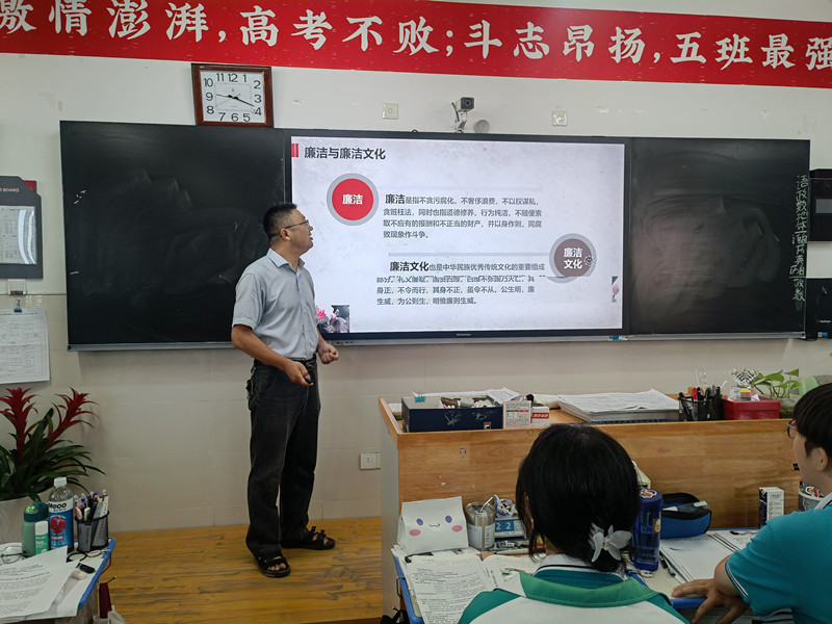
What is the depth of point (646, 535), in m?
1.692
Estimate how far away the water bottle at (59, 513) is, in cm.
182.4
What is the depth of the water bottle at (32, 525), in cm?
184.4
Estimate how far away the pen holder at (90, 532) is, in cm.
188.7
